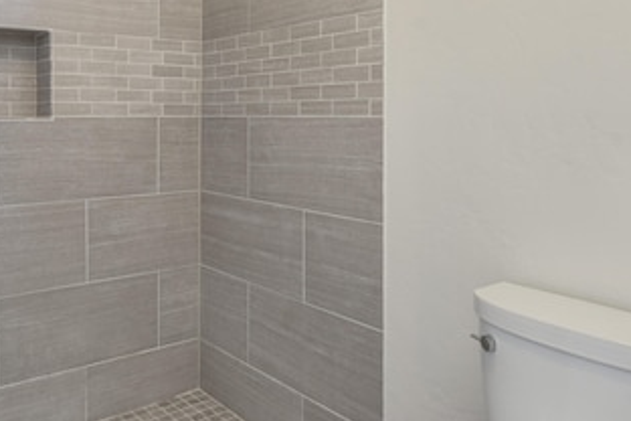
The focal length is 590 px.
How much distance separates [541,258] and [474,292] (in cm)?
15

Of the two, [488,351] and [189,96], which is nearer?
[488,351]

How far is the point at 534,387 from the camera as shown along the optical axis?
1.17 m

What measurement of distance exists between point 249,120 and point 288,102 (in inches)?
7.7

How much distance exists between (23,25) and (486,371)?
153cm

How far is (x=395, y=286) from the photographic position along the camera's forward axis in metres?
1.59

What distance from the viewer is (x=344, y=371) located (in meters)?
1.75

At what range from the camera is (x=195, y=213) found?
2.16 m

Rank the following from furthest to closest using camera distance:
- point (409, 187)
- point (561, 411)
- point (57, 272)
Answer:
1. point (57, 272)
2. point (409, 187)
3. point (561, 411)

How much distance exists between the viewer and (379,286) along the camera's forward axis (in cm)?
163

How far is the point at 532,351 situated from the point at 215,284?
1226 mm

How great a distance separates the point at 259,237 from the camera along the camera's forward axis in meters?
1.95

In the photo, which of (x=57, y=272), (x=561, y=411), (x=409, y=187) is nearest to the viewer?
(x=561, y=411)

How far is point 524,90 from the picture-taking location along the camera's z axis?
4.23 ft

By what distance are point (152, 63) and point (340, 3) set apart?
0.73 metres

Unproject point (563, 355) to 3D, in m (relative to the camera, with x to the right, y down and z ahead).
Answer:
(0.40, 0.23, 1.13)

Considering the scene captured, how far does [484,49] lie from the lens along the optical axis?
134 centimetres

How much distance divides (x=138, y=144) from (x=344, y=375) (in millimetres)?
978

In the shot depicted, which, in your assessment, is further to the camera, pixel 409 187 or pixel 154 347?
pixel 154 347

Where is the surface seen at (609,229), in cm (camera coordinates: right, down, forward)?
(52, 2, 121)

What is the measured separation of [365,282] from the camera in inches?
65.4

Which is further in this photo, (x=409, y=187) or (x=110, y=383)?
(x=110, y=383)

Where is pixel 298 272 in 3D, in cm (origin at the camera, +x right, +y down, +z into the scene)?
(-6, 18, 184)
